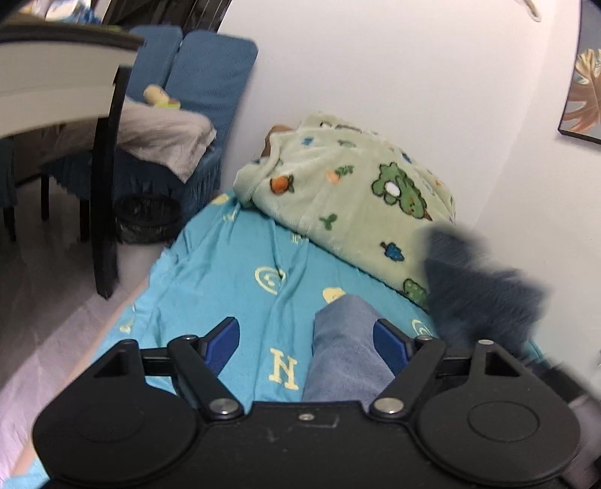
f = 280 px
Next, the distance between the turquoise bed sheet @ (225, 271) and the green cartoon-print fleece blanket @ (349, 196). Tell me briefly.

That's roughly 340mm.

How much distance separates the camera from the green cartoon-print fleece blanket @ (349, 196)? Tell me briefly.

Maybe 621mm.

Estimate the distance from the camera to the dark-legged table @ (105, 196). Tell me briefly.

I'd say 545mm.

